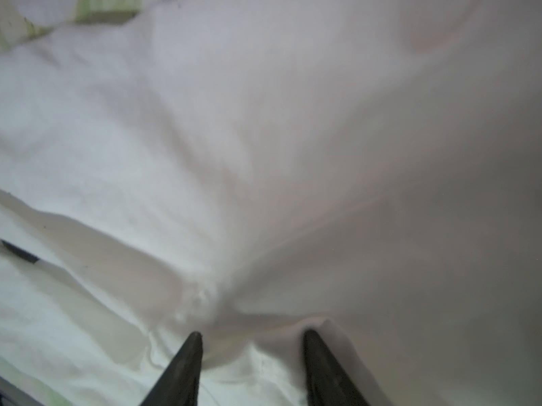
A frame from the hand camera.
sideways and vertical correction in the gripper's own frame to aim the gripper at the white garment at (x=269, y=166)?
You'd move 0.7 centimetres right and 6.3 centimetres up.
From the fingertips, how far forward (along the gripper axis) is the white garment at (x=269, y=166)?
Looks like 2.5 centimetres.
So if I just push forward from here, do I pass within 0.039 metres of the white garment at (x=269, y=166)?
No
